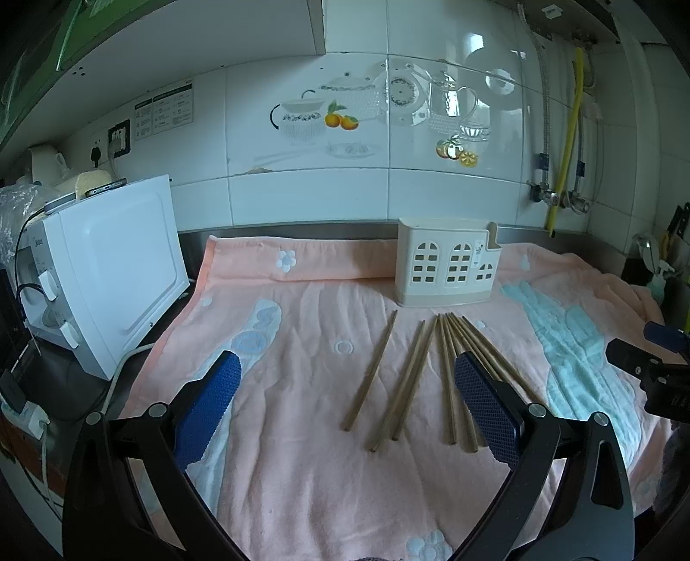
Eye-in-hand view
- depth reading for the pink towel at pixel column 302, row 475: 19.0 cm
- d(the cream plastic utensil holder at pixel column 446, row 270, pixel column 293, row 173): 34.1 cm
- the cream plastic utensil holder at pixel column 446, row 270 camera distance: 42.1 cm
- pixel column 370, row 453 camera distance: 21.4 cm
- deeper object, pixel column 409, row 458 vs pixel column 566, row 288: Pixel column 566, row 288
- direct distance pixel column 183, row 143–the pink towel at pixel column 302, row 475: 61.1 cm
